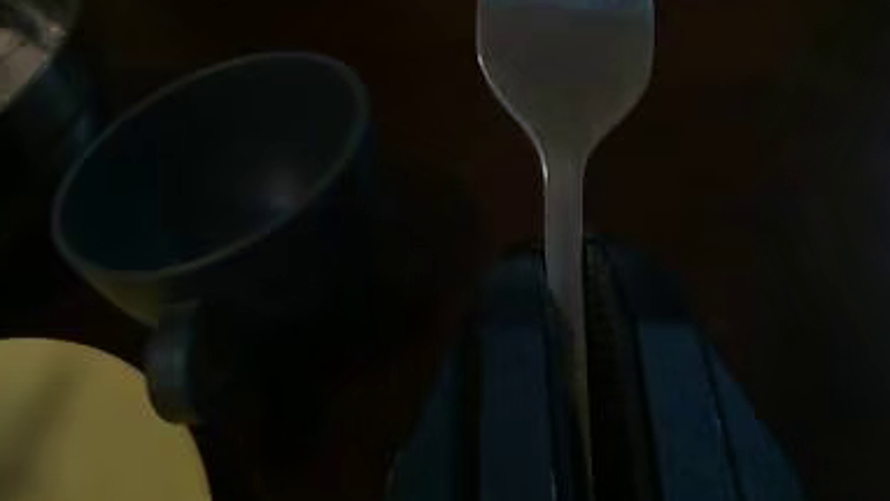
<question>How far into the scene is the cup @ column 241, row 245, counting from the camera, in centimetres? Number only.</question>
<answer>22.2</answer>
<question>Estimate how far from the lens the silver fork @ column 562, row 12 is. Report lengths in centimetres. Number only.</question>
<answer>12.7</answer>
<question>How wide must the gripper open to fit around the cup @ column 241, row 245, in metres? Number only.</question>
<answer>0.073</answer>
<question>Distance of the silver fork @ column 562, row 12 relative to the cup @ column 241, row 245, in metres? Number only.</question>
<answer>0.123</answer>
